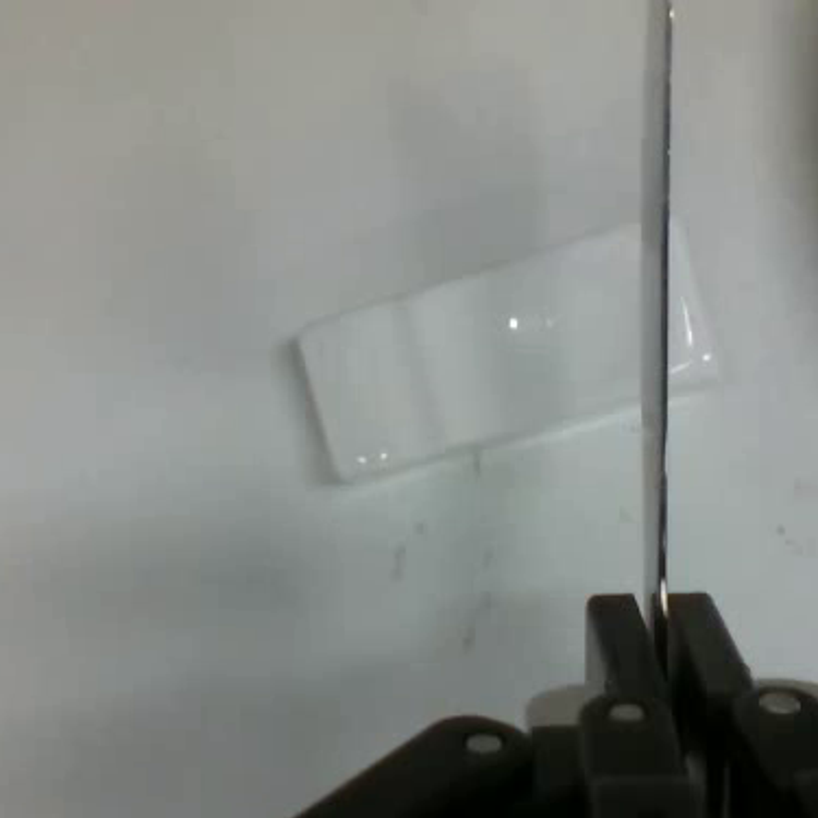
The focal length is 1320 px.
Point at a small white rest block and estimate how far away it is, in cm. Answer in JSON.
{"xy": [487, 378], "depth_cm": 24.7}
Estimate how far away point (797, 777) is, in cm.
12.6
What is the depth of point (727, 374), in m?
0.250
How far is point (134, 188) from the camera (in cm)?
26.6
